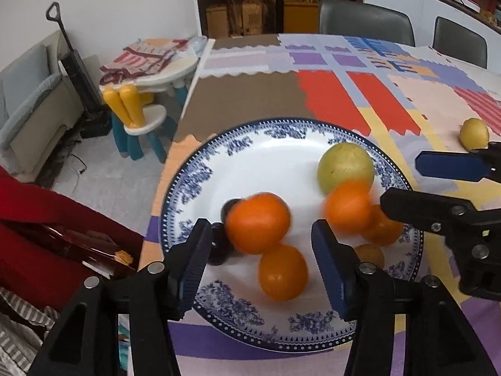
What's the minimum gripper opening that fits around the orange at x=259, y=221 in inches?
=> 1.7
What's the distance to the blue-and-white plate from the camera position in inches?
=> 8.9
